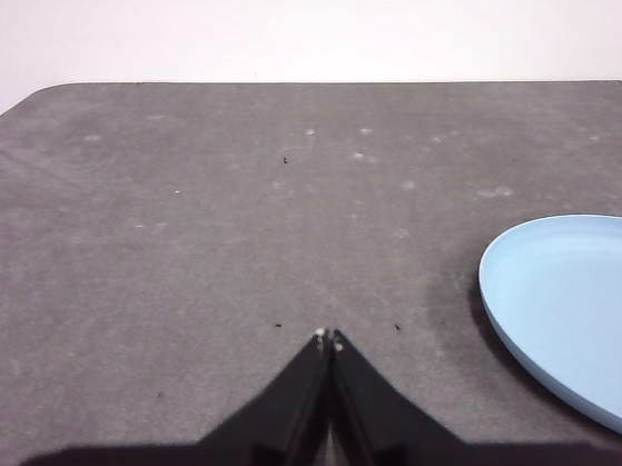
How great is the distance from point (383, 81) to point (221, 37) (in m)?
0.240

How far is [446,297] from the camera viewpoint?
0.331 meters

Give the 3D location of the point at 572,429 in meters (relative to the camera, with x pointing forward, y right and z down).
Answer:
(0.243, 0.128, 0.097)

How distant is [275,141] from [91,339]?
32.2 centimetres

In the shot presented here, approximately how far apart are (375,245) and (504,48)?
19.98 inches

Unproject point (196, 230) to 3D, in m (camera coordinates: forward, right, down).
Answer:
(0.402, -0.090, -0.002)

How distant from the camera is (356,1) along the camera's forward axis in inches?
27.67

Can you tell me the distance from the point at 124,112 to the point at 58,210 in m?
0.249

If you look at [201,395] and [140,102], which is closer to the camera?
[201,395]

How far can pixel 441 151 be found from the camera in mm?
539

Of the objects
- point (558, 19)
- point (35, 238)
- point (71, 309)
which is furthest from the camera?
point (558, 19)

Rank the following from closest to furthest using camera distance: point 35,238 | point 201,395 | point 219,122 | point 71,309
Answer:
1. point 201,395
2. point 71,309
3. point 35,238
4. point 219,122

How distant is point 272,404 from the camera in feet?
0.299

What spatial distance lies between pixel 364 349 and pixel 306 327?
0.039 meters

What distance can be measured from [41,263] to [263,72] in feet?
1.562

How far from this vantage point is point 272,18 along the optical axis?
71.2 cm

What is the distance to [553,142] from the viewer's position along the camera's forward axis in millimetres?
560

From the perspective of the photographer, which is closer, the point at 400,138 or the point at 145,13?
the point at 400,138

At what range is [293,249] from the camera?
37.9 centimetres

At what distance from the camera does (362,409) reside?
0.088 meters

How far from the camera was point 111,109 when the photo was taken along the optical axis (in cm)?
64.7

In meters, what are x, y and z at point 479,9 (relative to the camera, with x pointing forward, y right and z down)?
(0.710, 0.235, -0.313)

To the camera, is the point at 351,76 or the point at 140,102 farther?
the point at 351,76
